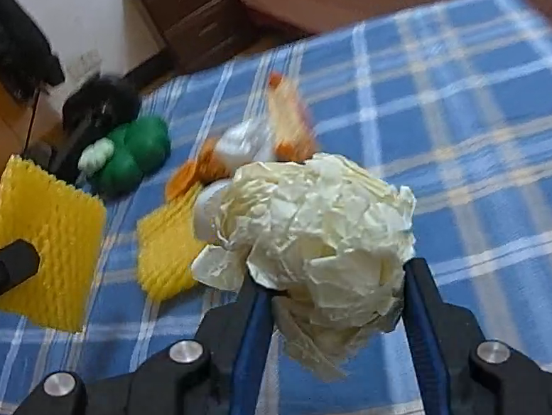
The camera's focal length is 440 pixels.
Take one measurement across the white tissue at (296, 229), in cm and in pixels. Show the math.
Physical span ~ 6.1 cm
Edge pixels: (233, 177), (399, 313)
Span in the image = sqrt((399 - 233)**2 + (313 - 177)**2) = 215 px
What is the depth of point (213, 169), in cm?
29.3
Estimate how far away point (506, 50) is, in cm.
33.2
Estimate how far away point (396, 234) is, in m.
0.109
